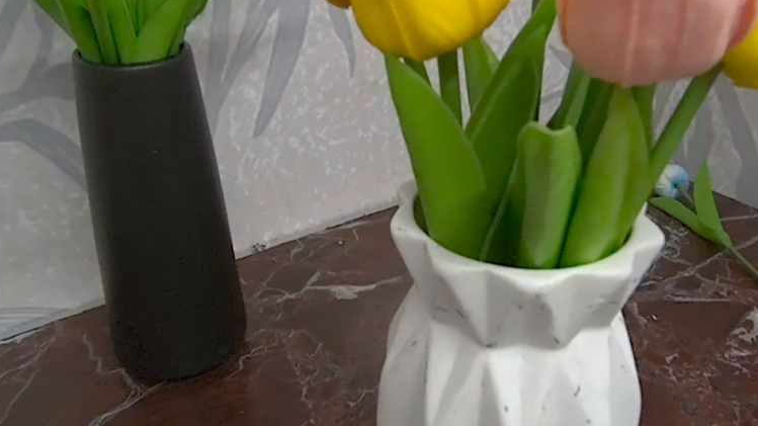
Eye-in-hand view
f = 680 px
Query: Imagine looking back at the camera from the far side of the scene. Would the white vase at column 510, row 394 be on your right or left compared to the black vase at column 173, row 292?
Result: left
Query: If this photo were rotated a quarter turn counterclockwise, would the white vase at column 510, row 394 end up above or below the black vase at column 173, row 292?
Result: above
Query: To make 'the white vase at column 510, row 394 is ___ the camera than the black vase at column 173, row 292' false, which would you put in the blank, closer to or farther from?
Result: farther from
